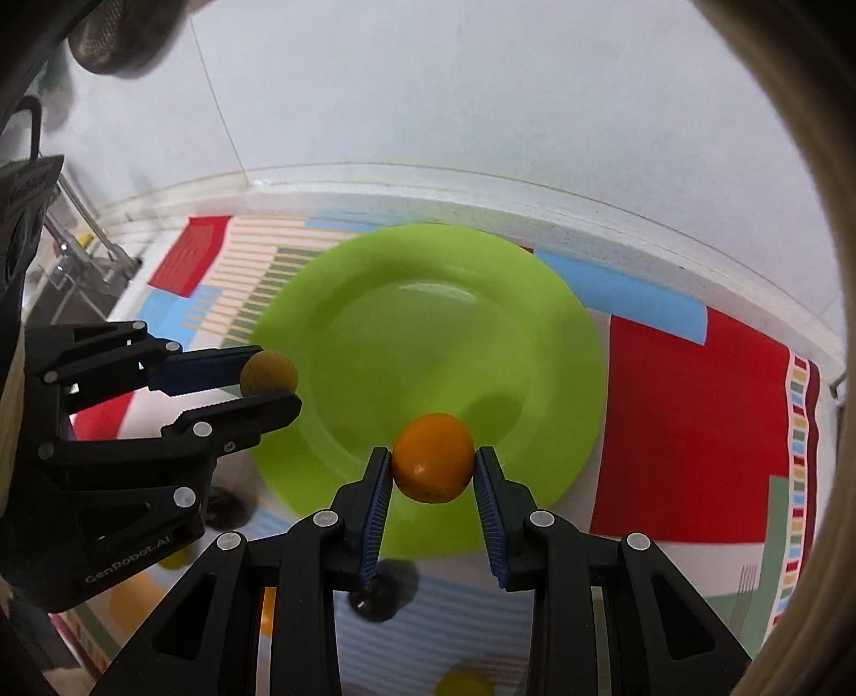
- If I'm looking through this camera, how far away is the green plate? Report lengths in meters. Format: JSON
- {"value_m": 0.207}
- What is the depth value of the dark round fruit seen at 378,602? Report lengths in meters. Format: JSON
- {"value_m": 0.121}
